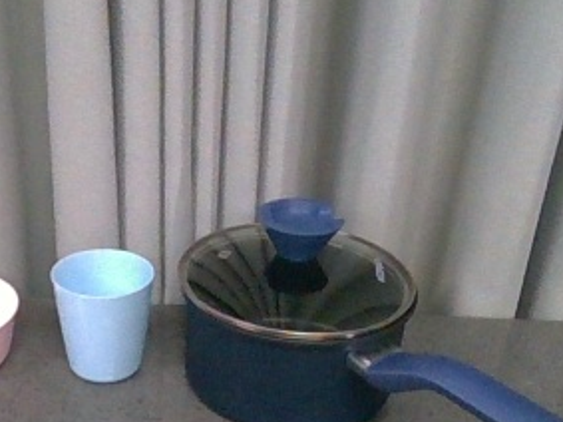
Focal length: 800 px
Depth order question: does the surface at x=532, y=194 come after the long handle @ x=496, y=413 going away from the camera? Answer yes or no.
Yes.

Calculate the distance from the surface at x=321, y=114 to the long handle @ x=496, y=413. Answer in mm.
315 millimeters.

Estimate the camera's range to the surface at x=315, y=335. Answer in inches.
20.0 inches.

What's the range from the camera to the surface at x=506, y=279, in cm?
72.6 centimeters.

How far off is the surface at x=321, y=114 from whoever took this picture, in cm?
68.0 centimeters.

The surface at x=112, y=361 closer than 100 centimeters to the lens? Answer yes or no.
Yes.

